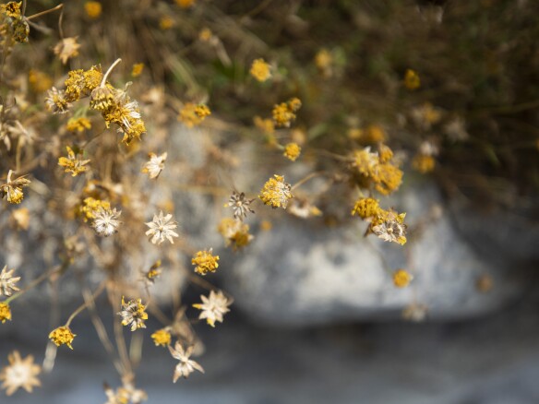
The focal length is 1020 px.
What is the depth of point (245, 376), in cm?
106.8
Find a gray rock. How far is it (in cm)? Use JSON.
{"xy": [365, 271], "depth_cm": 83.0}
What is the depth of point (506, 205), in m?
0.848
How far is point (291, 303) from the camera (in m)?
0.844
